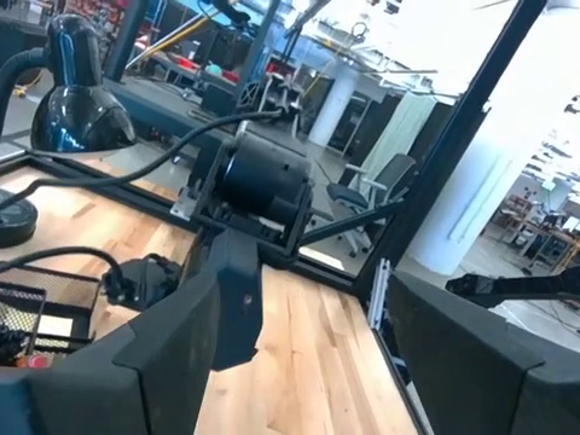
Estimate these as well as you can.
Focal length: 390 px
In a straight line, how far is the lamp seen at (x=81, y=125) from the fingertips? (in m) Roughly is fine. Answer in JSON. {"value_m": 0.44}
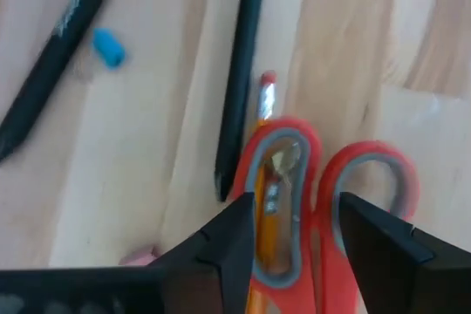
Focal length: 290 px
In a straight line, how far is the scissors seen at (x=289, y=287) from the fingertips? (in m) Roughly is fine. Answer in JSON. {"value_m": 0.04}
